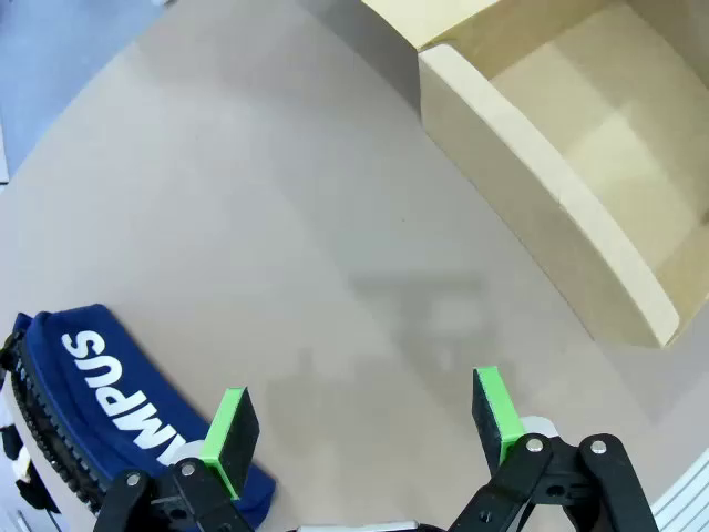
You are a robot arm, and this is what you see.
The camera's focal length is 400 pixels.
Straight-line distance, the spot at (387, 467) to the spot at (638, 472)? [cm] Return JSON. Answer: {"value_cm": 18.2}
Depth reading at the spot at (387, 467)? [cm] Return JSON. Answer: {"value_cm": 23.5}
Guess how far the spot at (93, 252) is from the lens. [cm] Return JSON. Answer: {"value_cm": 28.7}
Depth to the spot at (163, 114), please. [cm] Return JSON. Answer: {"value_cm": 29.0}
Say the depth of the spot at (638, 472). [cm] Return JSON. Answer: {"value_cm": 20.6}
